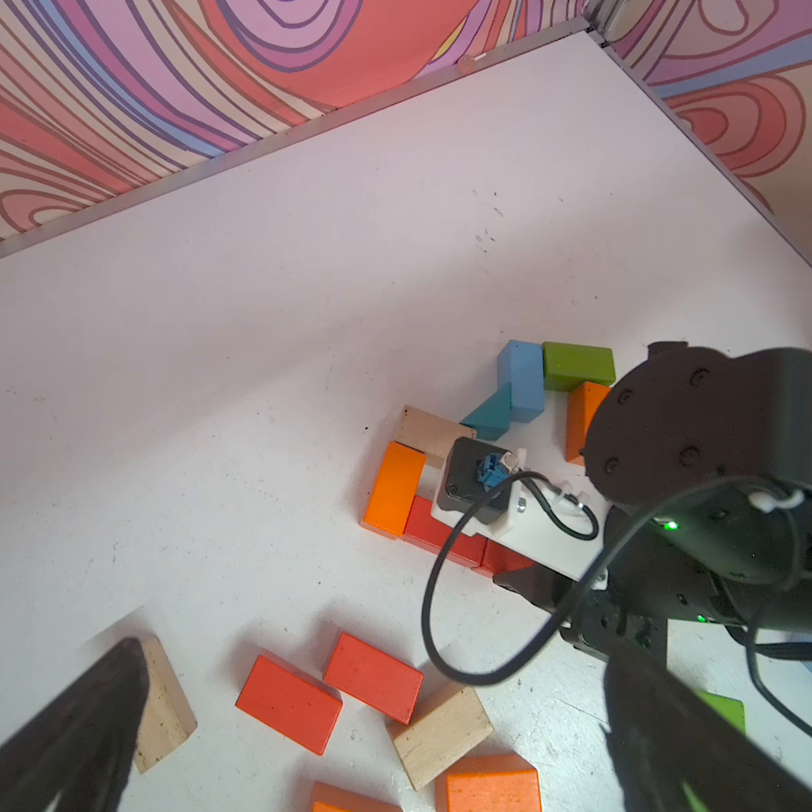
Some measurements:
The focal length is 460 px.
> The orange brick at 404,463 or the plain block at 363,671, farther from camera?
Looks like the orange brick.
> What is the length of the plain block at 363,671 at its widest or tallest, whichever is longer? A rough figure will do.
Around 6 cm, longest side.
